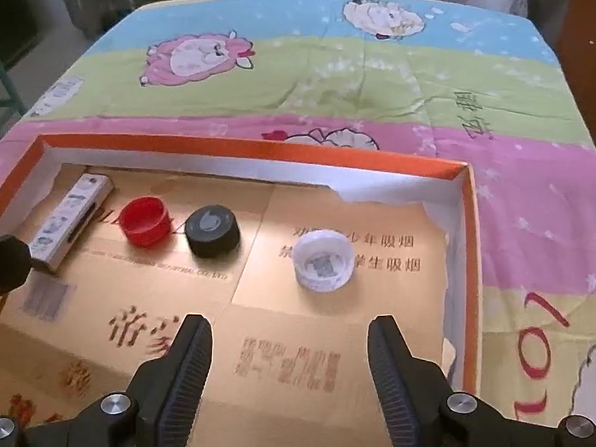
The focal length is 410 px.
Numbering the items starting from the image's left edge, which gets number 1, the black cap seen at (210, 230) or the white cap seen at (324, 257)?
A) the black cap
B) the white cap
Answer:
A) the black cap
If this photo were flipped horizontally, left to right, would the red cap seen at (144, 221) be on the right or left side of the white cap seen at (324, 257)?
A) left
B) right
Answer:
B) right
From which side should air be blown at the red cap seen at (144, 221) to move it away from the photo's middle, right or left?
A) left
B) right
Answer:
B) right
